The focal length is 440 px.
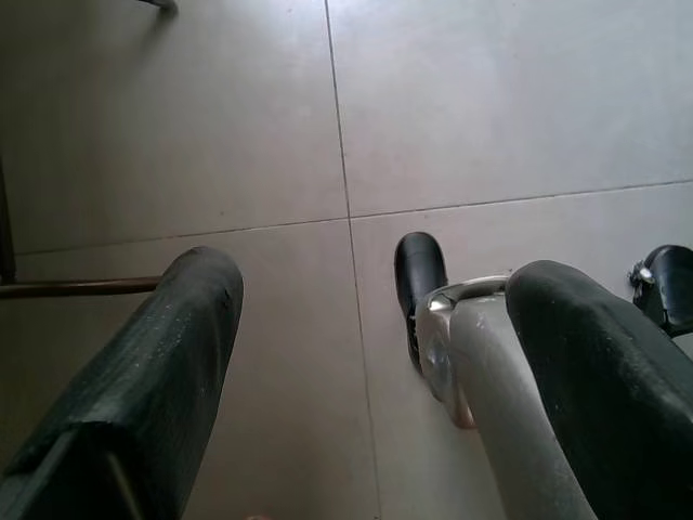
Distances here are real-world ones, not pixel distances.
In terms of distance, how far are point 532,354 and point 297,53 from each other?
66.5 centimetres

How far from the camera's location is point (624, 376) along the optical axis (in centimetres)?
6.3

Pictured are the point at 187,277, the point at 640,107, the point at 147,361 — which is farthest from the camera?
the point at 640,107

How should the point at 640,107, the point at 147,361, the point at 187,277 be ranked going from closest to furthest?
the point at 147,361, the point at 187,277, the point at 640,107

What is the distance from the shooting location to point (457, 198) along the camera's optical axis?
0.656 meters

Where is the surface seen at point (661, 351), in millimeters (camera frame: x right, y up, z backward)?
(44, -13, -63)

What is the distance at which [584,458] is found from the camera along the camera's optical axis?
0.243 feet

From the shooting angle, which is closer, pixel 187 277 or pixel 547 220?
pixel 187 277

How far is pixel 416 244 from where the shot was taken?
2.135ft

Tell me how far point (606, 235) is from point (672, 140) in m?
0.159

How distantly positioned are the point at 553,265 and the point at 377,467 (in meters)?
0.694

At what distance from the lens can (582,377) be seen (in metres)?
0.073

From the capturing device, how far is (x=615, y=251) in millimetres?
639

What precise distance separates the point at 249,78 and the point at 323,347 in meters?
0.431

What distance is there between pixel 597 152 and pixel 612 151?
0.068ft

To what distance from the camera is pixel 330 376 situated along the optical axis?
2.292ft

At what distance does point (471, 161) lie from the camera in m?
0.649

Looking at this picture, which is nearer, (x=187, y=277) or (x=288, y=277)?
(x=187, y=277)

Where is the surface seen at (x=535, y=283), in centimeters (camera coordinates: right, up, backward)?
(3.8, -0.5, -9.1)

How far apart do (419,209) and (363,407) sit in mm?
323

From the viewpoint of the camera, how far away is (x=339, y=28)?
2.131 ft

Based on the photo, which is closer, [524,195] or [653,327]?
[653,327]

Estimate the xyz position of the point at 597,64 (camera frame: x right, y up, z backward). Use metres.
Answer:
(0.350, 0.277, -0.621)
